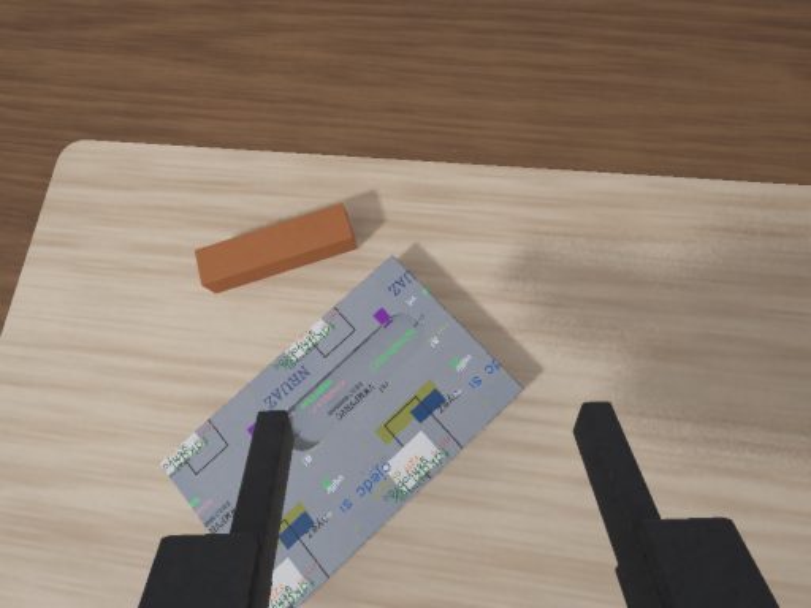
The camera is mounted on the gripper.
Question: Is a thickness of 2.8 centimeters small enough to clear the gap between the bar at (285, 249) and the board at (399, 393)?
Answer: no

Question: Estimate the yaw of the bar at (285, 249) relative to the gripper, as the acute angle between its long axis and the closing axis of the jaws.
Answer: 15 degrees

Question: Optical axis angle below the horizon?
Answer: 74 degrees

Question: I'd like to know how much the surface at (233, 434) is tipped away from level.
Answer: 0 degrees

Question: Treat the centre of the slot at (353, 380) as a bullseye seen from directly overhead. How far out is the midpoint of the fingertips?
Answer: 3.7 centimeters

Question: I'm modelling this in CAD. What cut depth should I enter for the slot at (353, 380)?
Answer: 0.4 centimeters

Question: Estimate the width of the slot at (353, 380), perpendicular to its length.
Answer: 1.7 centimeters

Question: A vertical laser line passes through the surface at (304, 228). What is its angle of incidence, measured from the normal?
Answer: 0 degrees

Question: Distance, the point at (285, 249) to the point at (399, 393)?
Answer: 7.4 centimeters

